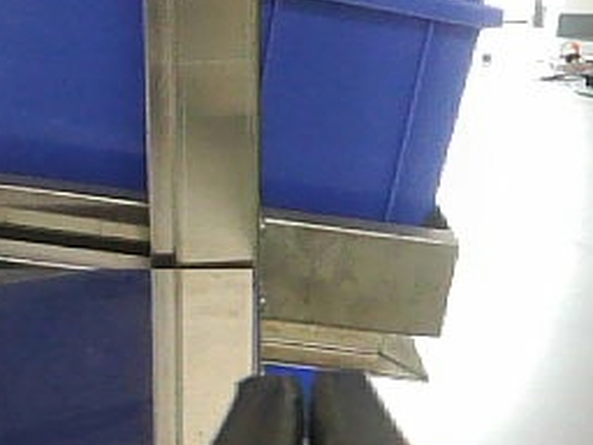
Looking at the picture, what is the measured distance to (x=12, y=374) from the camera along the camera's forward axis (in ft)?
1.761

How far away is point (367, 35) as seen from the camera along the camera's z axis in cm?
72.7

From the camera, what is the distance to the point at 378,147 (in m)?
0.755

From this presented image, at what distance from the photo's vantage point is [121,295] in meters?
0.624

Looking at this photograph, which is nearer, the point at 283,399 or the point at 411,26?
the point at 283,399

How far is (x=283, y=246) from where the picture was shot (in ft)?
2.390

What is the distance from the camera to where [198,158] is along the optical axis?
64.8 cm

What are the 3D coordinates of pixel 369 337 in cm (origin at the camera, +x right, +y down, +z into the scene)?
(4.9, 7.7, 77.4)

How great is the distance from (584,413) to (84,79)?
179.5 centimetres

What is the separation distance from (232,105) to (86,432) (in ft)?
0.724

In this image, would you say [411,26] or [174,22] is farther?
[411,26]

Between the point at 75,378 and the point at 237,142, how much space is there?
0.175m

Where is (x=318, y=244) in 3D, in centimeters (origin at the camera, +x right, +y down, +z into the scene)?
(1.4, 1.4, 73.0)

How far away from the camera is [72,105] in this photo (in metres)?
0.726

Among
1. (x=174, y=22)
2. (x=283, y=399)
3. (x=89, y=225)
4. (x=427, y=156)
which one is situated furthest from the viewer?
(x=427, y=156)

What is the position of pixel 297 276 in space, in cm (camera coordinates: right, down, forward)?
(0.1, 3.5, 73.6)

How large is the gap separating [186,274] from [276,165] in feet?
0.423

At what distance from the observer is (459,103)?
2.470 feet

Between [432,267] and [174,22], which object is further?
[432,267]

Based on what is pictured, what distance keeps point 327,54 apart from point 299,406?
0.634 m

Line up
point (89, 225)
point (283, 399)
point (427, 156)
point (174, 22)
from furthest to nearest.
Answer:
point (427, 156) → point (89, 225) → point (174, 22) → point (283, 399)

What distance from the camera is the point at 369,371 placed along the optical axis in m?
0.790

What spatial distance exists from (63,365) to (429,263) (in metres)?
0.275
